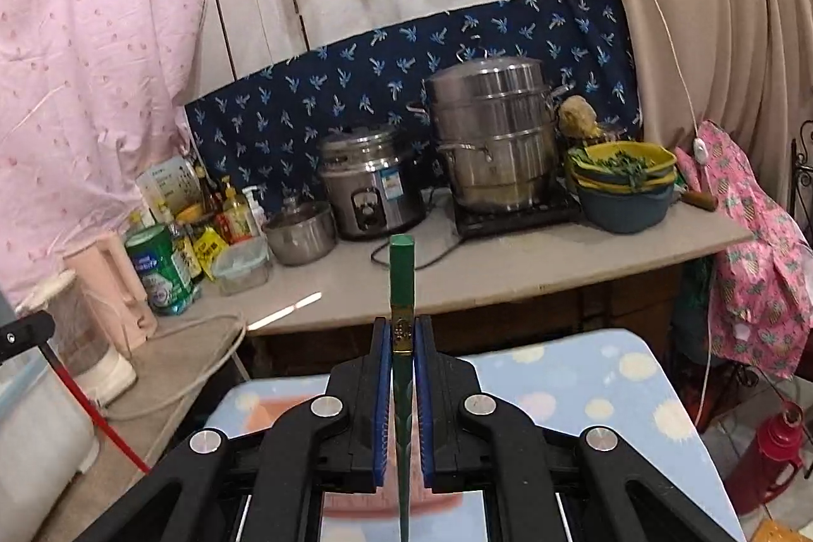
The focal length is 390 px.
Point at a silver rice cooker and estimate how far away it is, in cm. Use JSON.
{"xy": [373, 185], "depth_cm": 92.2}
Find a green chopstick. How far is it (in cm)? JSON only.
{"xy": [402, 315], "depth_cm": 11.2}
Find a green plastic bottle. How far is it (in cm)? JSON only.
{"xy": [158, 274], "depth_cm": 79.7}
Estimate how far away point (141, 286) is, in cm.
65.6
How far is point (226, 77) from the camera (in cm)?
120.5
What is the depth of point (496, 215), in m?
0.845
